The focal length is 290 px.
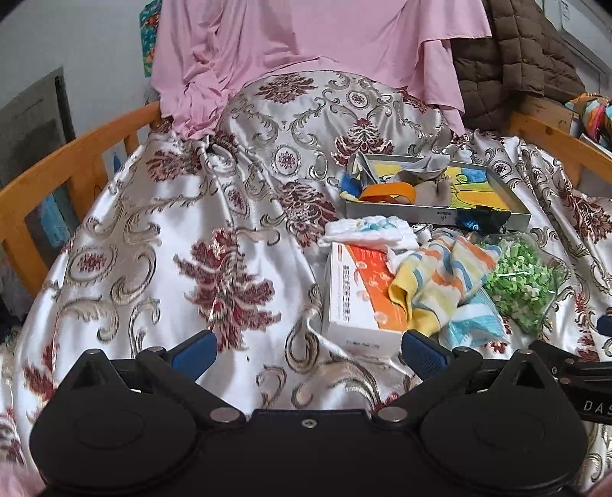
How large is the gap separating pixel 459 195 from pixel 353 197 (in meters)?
0.24

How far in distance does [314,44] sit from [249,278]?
969 mm

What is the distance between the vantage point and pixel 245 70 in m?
0.88

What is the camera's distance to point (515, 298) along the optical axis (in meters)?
0.29

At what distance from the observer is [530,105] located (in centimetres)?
57.4

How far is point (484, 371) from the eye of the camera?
7.6 cm

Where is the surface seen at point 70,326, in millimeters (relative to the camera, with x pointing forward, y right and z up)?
(191, -221, -58)

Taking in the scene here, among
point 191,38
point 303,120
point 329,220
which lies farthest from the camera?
point 191,38

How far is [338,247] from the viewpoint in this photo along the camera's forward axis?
33.2 cm

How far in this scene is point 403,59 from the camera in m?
0.84

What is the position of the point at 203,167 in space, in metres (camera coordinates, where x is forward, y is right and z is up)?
(0.406, -0.165, 0.150)

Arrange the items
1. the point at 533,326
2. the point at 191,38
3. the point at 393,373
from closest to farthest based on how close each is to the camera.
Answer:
the point at 393,373
the point at 533,326
the point at 191,38

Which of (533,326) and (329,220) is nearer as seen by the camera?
(533,326)

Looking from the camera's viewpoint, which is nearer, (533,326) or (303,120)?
(533,326)

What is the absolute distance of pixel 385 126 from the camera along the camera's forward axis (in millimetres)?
645

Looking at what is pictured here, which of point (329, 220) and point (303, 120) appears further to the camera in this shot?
point (303, 120)

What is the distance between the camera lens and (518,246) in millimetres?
336

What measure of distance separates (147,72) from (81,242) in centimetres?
107.6

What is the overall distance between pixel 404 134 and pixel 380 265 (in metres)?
0.49

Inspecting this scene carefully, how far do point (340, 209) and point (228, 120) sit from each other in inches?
15.62

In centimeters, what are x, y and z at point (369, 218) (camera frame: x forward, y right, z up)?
(41.1, 8.8, 6.6)

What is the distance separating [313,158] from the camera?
0.60 meters

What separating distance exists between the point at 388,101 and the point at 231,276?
655mm
